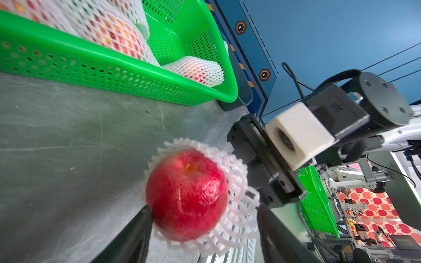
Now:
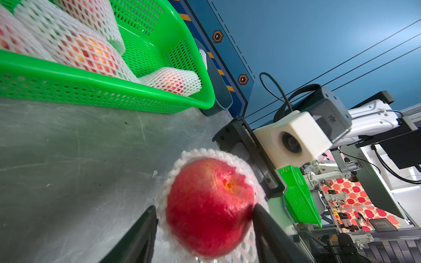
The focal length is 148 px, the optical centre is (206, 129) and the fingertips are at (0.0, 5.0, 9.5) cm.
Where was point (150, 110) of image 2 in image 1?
[171, 100]
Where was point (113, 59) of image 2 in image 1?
[138, 43]
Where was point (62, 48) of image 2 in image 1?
[90, 29]
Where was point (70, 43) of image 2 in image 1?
[98, 24]
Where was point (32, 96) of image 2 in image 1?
[59, 77]
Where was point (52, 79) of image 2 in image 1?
[80, 57]
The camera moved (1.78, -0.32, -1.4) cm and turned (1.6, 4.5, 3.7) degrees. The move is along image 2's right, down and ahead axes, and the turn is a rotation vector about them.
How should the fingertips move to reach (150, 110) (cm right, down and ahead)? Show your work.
Match in image 1: (171, 100)
Lens distortion: small
Corrected for the turn = (171, 100) rotated by (-1.6, -4.5, -3.7) degrees = (157, 106)
Parallax in x = 157 - 150 = 7 px, too small to triangulate
Estimated depth: about 27.5 cm
Right of the camera: about -10.3 cm
Down from the camera: about -3.3 cm
From the fingertips = (right, down, depth) - fingertips = (-10.3, -3.3, 27.5) - (0.0, 5.0, 9.5) = (-10.3, -8.3, 18.0) cm
Between the fingers? no
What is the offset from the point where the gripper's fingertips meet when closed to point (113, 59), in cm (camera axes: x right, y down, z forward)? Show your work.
Match in image 1: (138, 43)
Lens distortion: small
Corrected for the turn = (138, 43) rotated by (-1.6, -4.5, -3.7) degrees = (119, 50)
Parallax in y = 50 - 59 = -9 px, too small to triangulate
Estimated depth: about 19.8 cm
Right of the camera: about -12.5 cm
Down from the camera: about -8.8 cm
From the fingertips = (right, down, depth) - fingertips = (-12.5, -8.8, 19.8) - (0.0, 5.0, 9.5) = (-12.5, -13.8, 10.3) cm
Between the fingers? no
